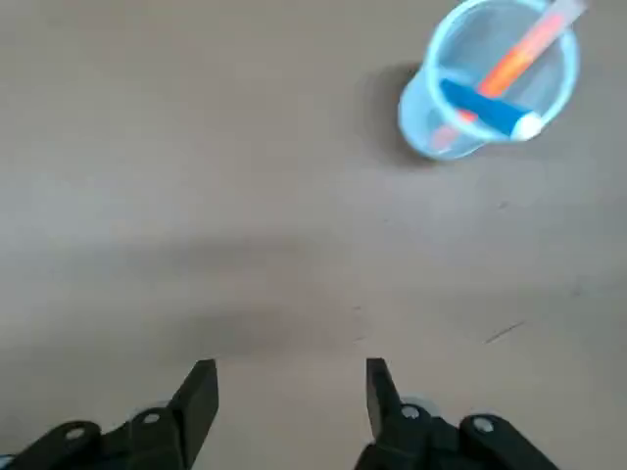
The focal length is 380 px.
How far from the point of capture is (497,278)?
334 millimetres

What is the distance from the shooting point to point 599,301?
0.331m

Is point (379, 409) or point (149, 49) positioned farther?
point (149, 49)

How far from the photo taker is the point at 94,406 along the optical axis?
355 millimetres

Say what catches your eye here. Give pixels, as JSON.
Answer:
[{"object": "clear tumbler", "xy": [496, 93]}]

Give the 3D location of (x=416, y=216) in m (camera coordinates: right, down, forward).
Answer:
(0.090, -0.017, 0.334)

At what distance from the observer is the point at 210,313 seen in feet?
1.135

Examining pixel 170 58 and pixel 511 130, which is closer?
pixel 511 130

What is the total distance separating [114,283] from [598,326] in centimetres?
43.7

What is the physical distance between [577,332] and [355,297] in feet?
0.654

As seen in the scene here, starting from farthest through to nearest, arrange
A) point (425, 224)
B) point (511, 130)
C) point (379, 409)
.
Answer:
point (425, 224), point (511, 130), point (379, 409)

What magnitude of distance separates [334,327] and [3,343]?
312mm

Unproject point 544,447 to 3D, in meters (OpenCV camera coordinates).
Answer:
(0.207, 0.191, 0.340)

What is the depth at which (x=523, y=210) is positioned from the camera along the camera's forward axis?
33.0 centimetres

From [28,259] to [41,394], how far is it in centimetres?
12.8

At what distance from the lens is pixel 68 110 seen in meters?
0.341

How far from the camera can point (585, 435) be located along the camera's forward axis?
33.8cm

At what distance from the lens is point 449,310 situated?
0.337 meters
